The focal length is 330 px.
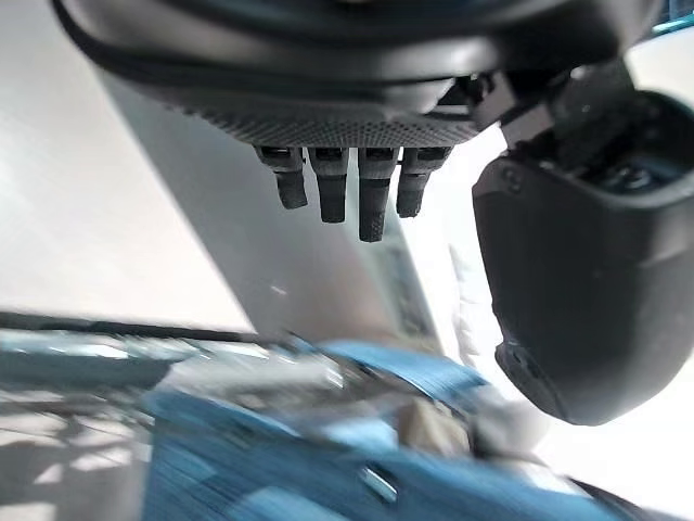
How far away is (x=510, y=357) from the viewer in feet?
0.26

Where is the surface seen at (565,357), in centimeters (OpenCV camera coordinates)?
(4.1, 1.7, 6.5)

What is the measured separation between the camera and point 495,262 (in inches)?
2.82

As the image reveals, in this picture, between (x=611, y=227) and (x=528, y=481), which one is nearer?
(x=611, y=227)

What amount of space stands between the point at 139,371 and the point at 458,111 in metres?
0.26

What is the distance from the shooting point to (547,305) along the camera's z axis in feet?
0.21

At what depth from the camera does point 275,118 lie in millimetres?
61

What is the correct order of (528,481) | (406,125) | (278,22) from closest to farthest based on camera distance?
(278,22), (406,125), (528,481)

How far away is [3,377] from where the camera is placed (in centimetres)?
19.4

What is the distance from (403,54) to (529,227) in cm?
3.7

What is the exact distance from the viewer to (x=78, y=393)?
215mm

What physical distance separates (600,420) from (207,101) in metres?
0.10

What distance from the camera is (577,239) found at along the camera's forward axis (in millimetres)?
53

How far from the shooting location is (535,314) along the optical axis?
68mm

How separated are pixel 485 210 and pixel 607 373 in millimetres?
38

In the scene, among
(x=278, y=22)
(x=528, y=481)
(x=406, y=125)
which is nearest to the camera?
(x=278, y=22)

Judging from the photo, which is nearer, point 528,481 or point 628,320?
point 628,320

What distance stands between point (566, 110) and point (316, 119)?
0.137 feet

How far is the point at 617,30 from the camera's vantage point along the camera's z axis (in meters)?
0.04

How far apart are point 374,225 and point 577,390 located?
0.404 feet

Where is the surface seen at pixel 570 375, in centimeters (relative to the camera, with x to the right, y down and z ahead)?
(4.2, 2.1, 6.6)

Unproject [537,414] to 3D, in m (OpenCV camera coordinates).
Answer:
(0.115, 0.094, 0.213)

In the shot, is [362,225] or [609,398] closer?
[609,398]
